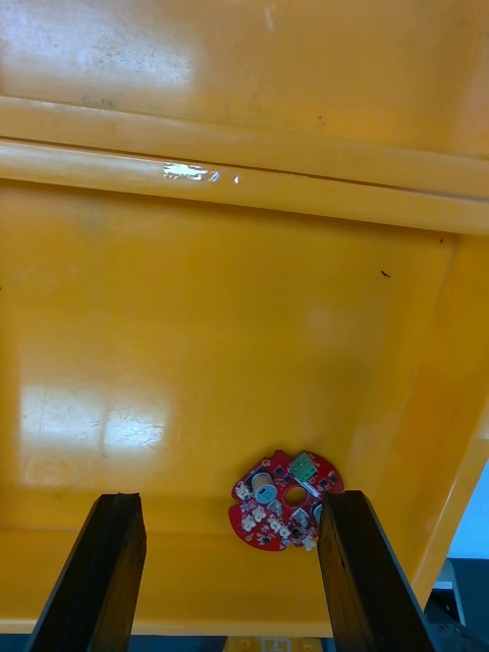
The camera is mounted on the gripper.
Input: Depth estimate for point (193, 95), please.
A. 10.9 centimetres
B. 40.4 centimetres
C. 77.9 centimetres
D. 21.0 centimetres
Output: D.
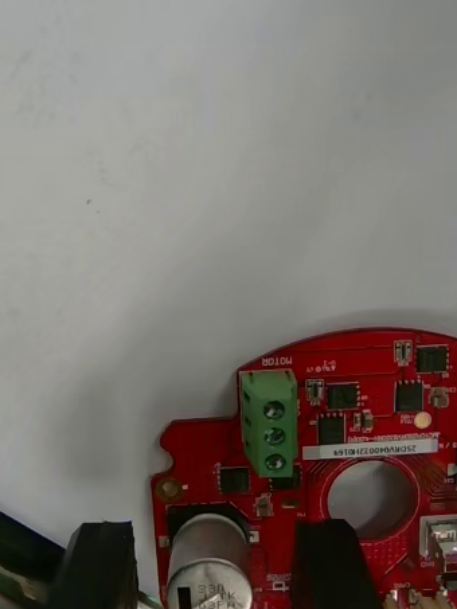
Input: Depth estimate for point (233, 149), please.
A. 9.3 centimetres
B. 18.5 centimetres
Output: A.
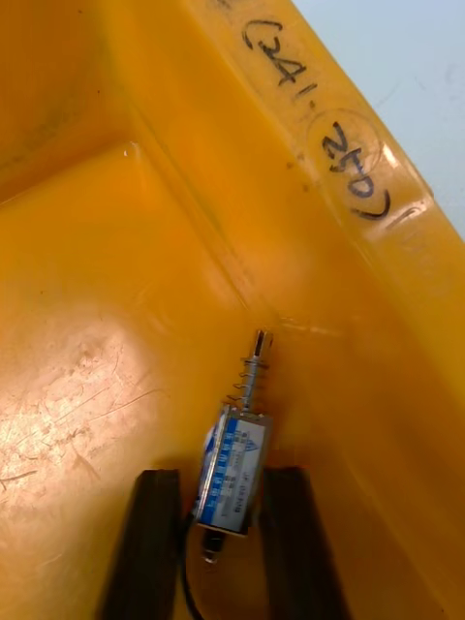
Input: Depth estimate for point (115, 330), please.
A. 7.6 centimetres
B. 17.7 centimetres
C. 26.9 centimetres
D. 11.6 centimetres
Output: D.
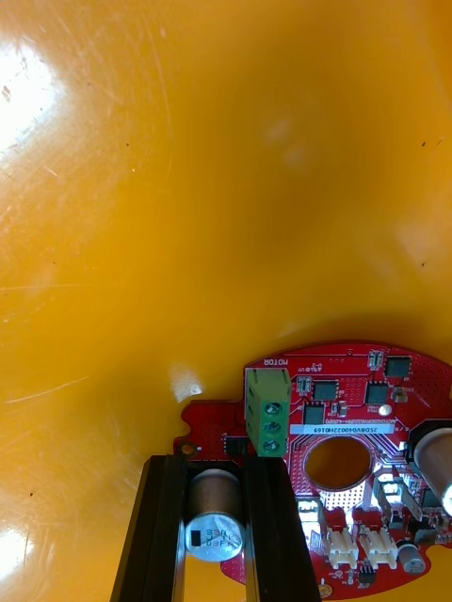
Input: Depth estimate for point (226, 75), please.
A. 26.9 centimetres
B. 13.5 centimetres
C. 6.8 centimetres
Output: C.
